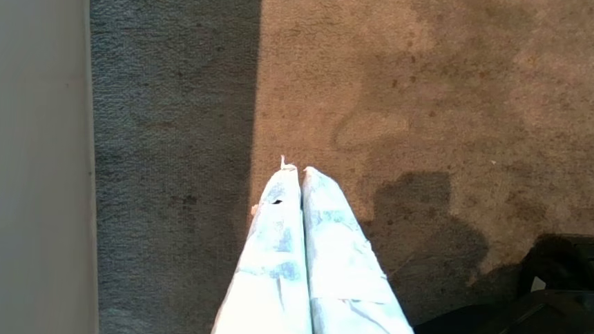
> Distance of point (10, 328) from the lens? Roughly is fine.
21 cm
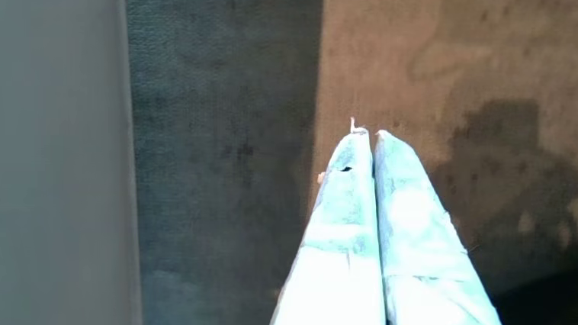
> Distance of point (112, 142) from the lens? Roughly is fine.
31 cm
